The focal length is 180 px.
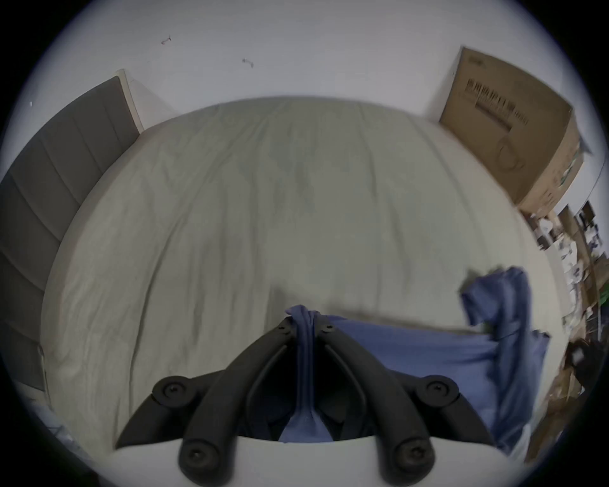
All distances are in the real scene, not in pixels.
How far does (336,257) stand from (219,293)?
129mm

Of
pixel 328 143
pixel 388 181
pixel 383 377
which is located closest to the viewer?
pixel 383 377

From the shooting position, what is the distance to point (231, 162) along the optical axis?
0.928 ft

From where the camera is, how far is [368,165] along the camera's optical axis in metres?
0.289

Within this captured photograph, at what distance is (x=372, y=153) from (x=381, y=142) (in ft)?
0.252

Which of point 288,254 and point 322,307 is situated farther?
point 288,254

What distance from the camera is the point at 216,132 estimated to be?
0.365 metres

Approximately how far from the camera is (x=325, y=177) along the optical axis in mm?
263

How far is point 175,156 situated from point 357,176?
0.392 meters

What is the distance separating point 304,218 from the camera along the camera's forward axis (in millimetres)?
219

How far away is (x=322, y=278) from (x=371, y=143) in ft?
1.086

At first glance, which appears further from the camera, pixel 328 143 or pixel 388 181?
pixel 328 143

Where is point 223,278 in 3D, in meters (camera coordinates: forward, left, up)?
(0.175, 0.085, -0.036)

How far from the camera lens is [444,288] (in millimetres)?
176

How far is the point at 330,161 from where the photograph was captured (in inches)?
11.30

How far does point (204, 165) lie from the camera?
0.281m

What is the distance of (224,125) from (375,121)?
0.430 m

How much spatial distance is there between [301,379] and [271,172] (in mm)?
267

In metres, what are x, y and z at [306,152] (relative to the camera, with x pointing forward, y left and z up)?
(0.301, -0.003, 0.168)

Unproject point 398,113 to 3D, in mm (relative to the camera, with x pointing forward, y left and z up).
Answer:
(544, -383, 533)

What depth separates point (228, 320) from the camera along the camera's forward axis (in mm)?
154

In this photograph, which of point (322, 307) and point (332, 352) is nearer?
point (332, 352)

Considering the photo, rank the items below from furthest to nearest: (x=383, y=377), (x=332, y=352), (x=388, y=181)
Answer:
(x=388, y=181)
(x=332, y=352)
(x=383, y=377)
